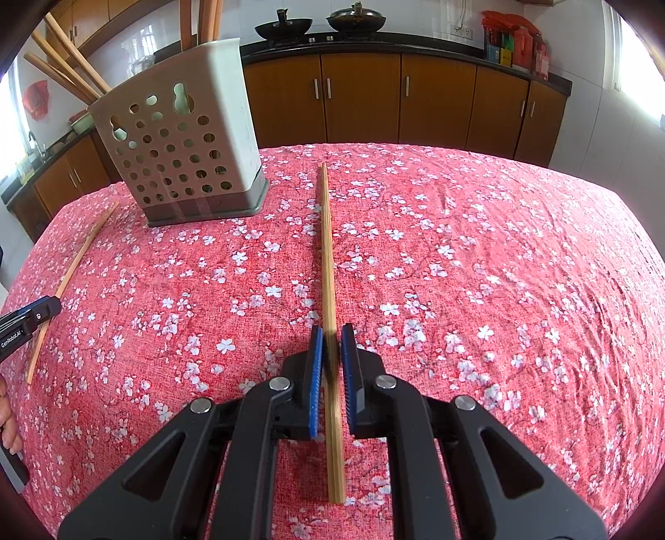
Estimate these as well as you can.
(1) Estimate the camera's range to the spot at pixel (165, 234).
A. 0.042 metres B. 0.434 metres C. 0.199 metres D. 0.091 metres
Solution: C
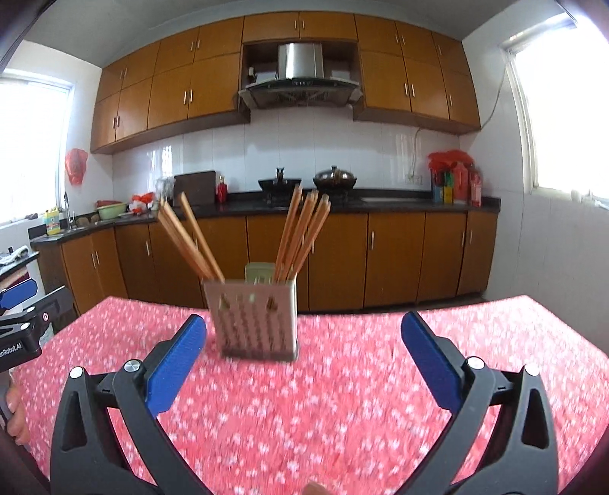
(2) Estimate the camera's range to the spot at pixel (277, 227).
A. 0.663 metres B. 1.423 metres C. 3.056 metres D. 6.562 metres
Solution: B
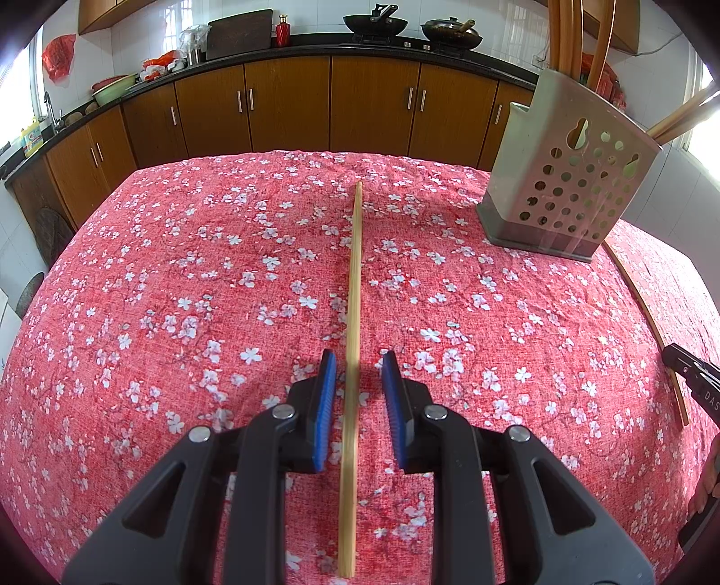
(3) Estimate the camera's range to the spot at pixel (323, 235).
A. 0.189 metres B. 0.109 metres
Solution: A
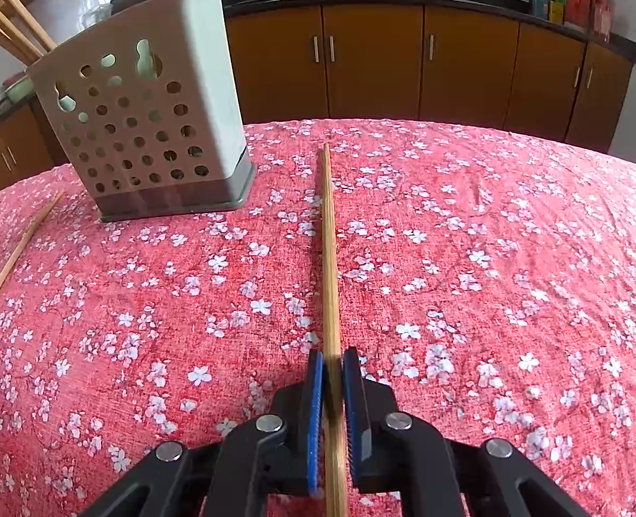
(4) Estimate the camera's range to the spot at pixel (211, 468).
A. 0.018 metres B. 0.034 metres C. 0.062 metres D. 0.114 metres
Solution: C
